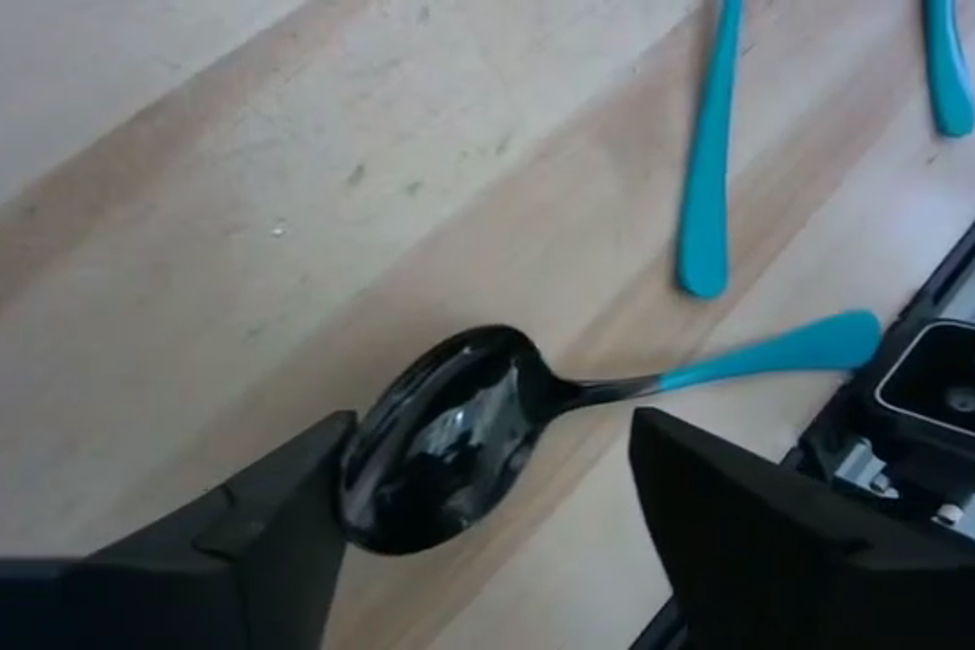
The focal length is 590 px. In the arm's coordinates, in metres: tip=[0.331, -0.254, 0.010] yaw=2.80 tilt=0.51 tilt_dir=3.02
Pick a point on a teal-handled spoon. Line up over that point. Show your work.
Teal-handled spoon: pixel (457, 434)
Where the gripper would land: (498, 432)
Gap right in the picture ≈ -0.009 m
Gap up in the picture ≈ 0.002 m
Picture right, in the arm's axes = (cos(yaw), sin(yaw)) = (cos(2.80), sin(2.80)) = (-0.942, 0.335)
Picture up, in the arm's axes = (-sin(yaw), cos(yaw)) = (-0.335, -0.942)
Move = gap right · picture right + gap up · picture up = -0.009 · (-0.942, 0.335) + 0.002 · (-0.335, -0.942) = (0.008, -0.005) m
Target = tip + move = (0.331, -0.254) + (0.008, -0.005) = (0.339, -0.259) m
Length of the move = √(0.008² + (-0.005)²) = 0.009 m
Lined up already (within 0.02 m)? 0.009 < 0.02, so yes
